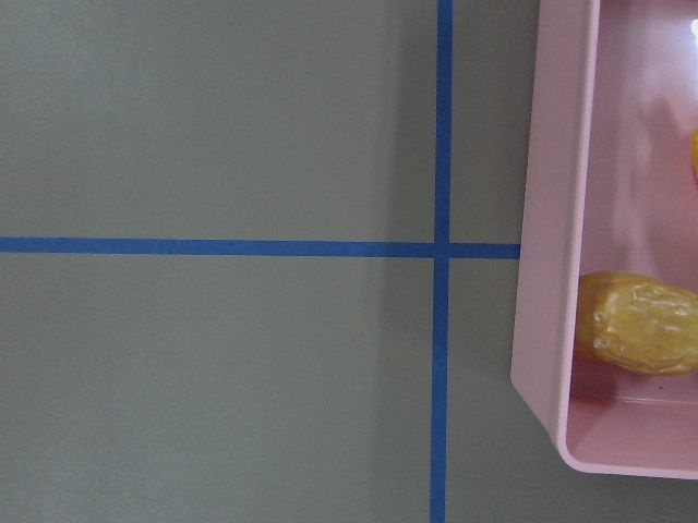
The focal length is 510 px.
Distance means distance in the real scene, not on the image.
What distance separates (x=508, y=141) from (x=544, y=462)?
0.216m

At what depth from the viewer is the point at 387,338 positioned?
339mm

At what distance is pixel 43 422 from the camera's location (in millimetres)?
343

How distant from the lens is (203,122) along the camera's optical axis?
33.6 cm

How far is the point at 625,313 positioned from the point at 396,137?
175mm

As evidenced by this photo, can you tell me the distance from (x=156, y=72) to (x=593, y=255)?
31.3 centimetres

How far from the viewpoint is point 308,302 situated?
1.112 feet

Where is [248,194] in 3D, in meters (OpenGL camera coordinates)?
(-0.067, 0.047, -0.338)

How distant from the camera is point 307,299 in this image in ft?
1.112

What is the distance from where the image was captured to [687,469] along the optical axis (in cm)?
23.8

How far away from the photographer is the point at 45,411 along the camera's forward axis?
13.49 inches

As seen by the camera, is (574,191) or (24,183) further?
(24,183)

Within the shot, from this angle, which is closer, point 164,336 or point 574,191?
point 574,191

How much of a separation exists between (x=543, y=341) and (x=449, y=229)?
0.098 meters

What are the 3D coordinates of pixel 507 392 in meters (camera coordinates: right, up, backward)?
(0.106, -0.086, -0.339)

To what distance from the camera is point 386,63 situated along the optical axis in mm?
334

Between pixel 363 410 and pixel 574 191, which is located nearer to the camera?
pixel 574 191

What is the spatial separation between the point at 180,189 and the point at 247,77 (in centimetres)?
8.6

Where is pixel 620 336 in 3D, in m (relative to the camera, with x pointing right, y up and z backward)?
(0.155, -0.041, -0.290)

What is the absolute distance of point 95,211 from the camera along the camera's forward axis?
0.339 meters

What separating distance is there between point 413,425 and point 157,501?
0.595 ft
